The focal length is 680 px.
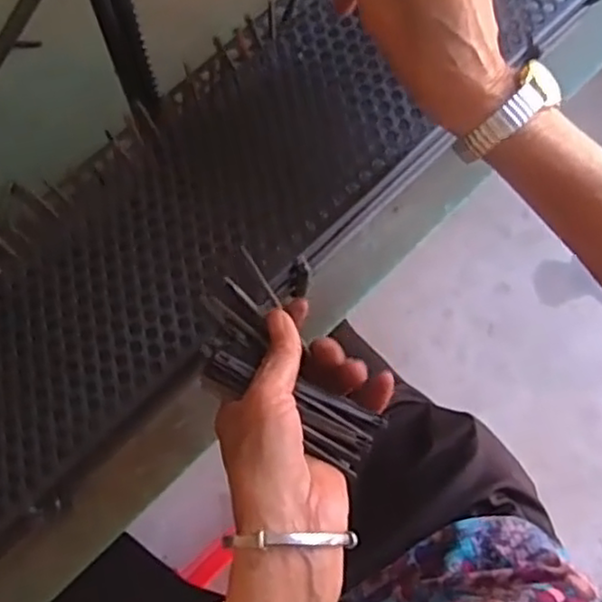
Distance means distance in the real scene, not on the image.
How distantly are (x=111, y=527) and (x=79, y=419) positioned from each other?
0.381 ft

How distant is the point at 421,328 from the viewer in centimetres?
116.2

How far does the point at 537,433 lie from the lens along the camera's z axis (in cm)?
118.0

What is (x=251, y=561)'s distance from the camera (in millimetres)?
319

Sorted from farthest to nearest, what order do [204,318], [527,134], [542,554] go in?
1. [542,554]
2. [204,318]
3. [527,134]

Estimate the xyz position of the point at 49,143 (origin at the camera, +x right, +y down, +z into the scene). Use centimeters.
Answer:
(-20.5, -12.9, 53.6)

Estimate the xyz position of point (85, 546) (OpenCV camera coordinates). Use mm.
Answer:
(-147, 166, 462)

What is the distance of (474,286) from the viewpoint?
114.7 centimetres

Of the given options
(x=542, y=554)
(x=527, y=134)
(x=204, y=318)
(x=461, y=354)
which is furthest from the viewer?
(x=461, y=354)

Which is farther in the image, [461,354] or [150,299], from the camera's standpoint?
[461,354]

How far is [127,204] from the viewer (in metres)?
0.425

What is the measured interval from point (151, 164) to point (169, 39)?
16.0 centimetres

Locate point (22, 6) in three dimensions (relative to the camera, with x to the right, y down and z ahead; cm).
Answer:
(-12.6, -13.3, 29.3)

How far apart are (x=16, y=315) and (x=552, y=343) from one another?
3.088ft

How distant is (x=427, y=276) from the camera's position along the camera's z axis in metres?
1.152

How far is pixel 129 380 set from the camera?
399 mm

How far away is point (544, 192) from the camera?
1.237 feet

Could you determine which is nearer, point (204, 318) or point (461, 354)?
point (204, 318)

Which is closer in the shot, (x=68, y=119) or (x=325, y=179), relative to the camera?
(x=325, y=179)

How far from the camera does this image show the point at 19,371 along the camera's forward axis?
40.0 cm

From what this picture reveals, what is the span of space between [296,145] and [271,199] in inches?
1.63

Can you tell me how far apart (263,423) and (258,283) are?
0.100 metres
